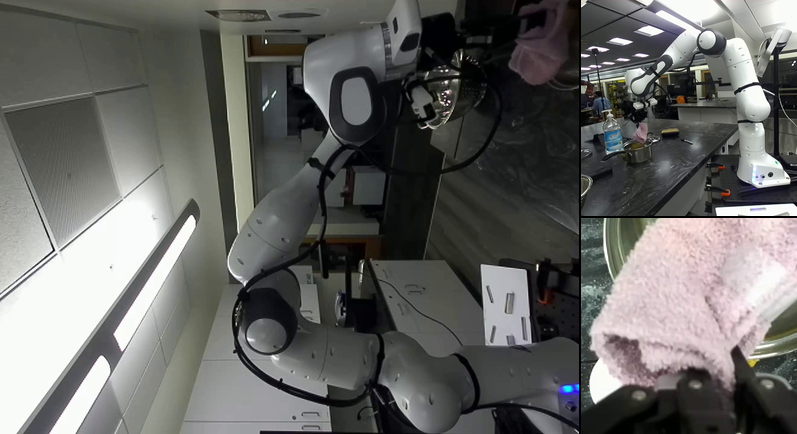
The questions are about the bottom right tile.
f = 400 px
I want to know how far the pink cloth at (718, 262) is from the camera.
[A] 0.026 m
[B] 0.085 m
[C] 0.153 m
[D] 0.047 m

C

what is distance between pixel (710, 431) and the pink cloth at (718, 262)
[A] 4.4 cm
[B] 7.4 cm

B

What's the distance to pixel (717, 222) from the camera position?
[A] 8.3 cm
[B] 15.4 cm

B

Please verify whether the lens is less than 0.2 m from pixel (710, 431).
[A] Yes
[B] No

A

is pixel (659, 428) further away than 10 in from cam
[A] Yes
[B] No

B

